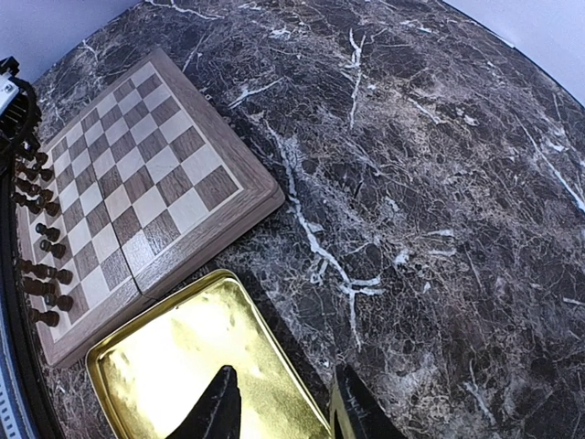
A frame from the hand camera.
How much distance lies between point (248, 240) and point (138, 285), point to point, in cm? Roughly 10.1 centimeters.
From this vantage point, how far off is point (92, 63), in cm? 45.0 centimeters from the camera.
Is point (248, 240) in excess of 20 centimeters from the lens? Yes
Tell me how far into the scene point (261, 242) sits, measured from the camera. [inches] Depth: 10.3 inches.
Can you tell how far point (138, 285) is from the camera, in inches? 9.3 inches or so.
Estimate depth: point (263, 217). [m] I'd estimate 0.252 meters.
